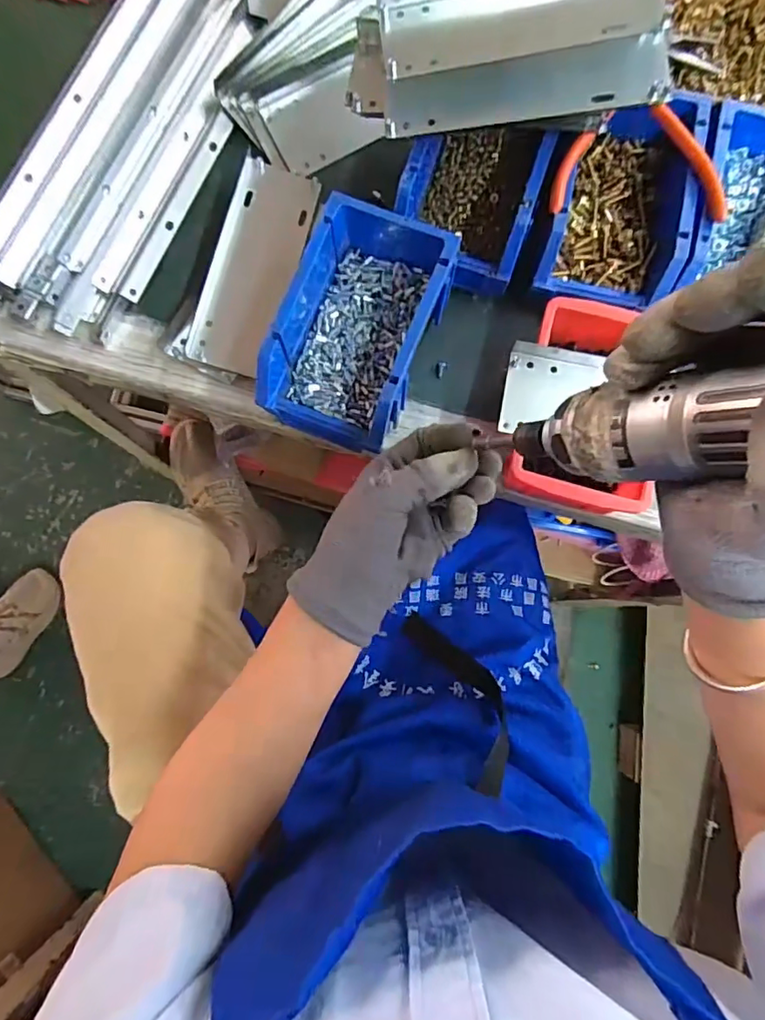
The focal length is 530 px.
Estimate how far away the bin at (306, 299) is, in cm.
40.4
